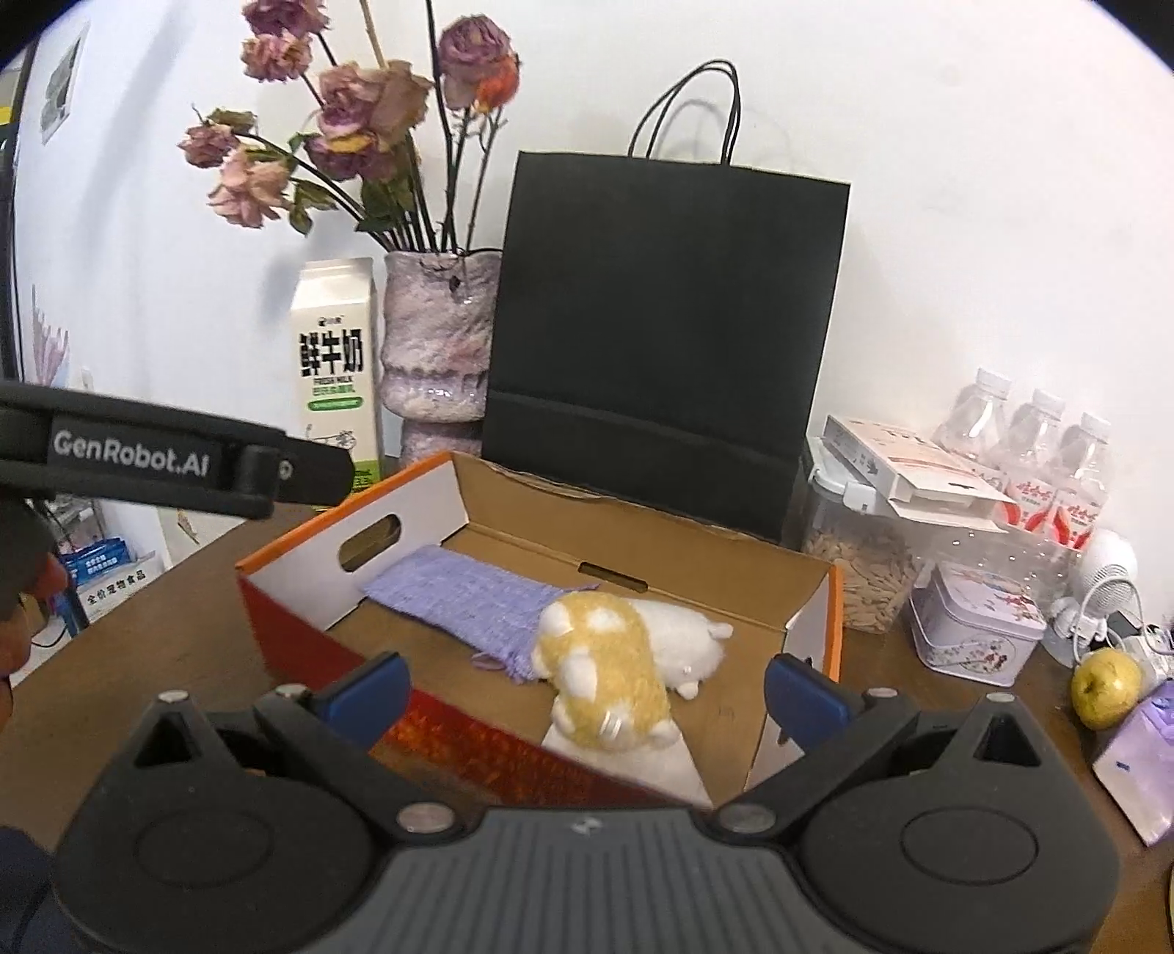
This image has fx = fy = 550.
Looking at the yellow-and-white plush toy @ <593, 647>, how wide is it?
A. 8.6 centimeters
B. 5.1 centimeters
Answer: B. 5.1 centimeters
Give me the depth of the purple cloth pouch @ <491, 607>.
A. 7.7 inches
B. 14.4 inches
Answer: B. 14.4 inches
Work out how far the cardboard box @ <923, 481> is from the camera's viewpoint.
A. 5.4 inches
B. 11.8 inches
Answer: B. 11.8 inches
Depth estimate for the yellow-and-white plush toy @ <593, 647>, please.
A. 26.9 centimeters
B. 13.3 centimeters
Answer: A. 26.9 centimeters
